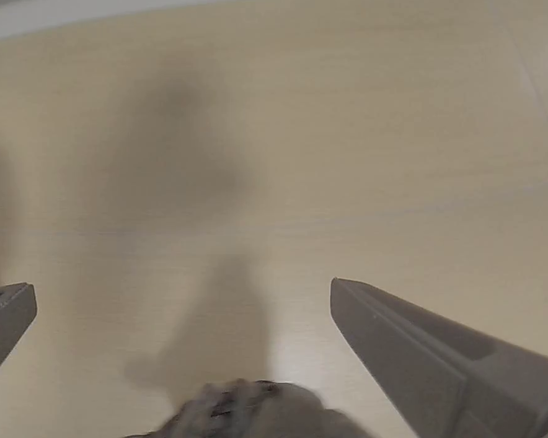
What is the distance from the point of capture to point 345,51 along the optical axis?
0.320 m

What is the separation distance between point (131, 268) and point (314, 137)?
0.204 meters

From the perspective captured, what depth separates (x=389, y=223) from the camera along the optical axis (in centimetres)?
30.1

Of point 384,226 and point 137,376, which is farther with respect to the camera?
point 384,226

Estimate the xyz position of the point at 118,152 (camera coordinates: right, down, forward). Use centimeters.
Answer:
(-14.6, -6.0, 27.7)

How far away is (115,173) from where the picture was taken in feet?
0.901

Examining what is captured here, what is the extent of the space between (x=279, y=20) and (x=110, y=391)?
0.404 m

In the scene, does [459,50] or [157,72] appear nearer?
[157,72]

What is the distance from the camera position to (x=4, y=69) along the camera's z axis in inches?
10.51

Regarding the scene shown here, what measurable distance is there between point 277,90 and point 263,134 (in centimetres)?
5.0

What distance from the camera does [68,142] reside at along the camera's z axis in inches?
10.70

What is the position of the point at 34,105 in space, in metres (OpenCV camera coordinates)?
(-0.259, -0.114, 0.270)

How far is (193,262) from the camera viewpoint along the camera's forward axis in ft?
0.900

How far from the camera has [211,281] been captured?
0.274 m

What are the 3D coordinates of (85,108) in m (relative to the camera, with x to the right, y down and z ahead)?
(-0.191, -0.108, 0.277)

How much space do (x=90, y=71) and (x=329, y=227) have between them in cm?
29.3

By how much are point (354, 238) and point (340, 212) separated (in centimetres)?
2.6

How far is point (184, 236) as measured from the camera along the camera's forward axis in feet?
0.905

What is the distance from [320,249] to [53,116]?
298mm

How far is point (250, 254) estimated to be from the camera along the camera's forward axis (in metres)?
0.282
